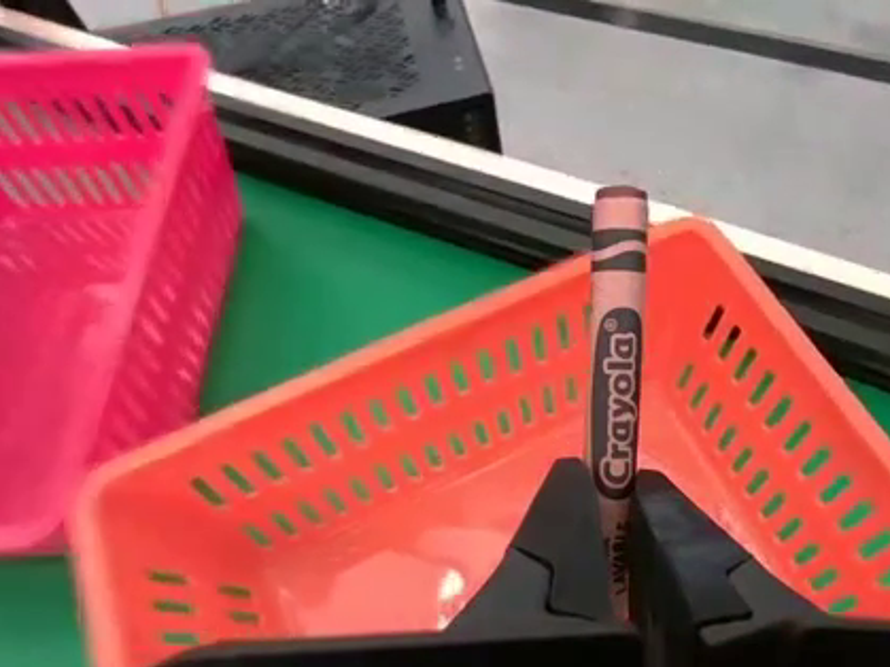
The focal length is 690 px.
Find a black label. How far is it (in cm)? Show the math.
Location: (617, 370)
Opposite edges: (610, 498), (620, 309)
Size in pixels = √((620 − 610)² + (498 − 309)²) = 189 px
Physical size ≈ 2.8 cm
Distance from the camera = focal length × physical size ÷ size in pixels = 690 × 2.8 ÷ 189 = 10.2 cm
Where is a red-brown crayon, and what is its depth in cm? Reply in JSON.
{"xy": [621, 202], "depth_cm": 10.5}
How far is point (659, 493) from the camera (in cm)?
9.5
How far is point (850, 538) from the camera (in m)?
0.154
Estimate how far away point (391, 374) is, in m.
0.159
